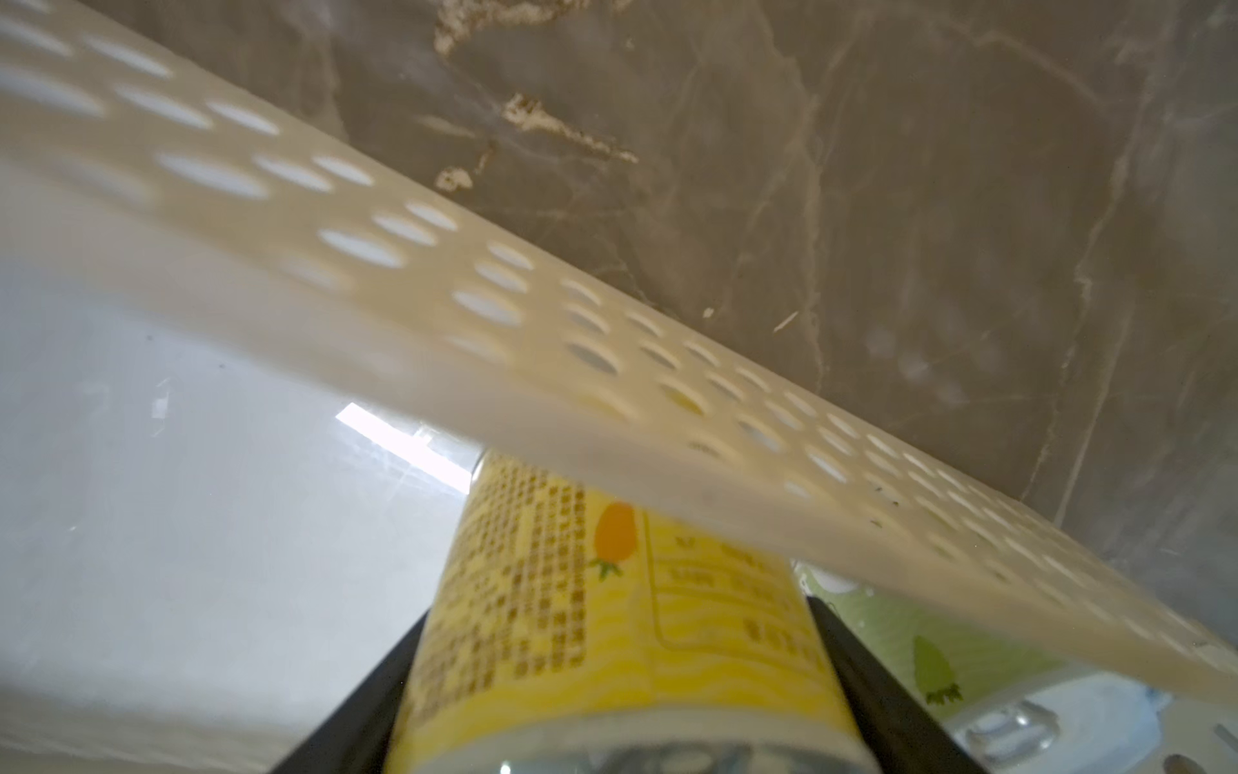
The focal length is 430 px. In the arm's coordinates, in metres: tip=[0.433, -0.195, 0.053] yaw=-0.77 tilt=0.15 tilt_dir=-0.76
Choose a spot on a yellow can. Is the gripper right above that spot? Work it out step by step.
Yellow can: at (621, 643)
Going straight down, the gripper lands at: (601, 479)
Error right in the image ≈ -0.004 m
Error up in the image ≈ 0.039 m, after correcting for the viewing angle (in raw pixels, the point is below the landing spot)
Image right, in the arm's axes = (cos(yaw), sin(yaw)) = (cos(-0.77), sin(-0.77)) = (0.718, -0.696)
Image up, in the arm's axes = (-sin(yaw), cos(yaw)) = (0.696, 0.718)
Move = error right × image right + error up × image up = -0.004 × (0.718, -0.696) + 0.039 × (0.696, 0.718) = (0.024, 0.031) m
Goal = tip + move = (0.433, -0.195) + (0.024, 0.031) = (0.457, -0.164) m
Length of the move = √(0.024² + 0.031²) = 0.039 m
Lined up (within 0.02 m)? 0.039 ≥ 0.02, so no
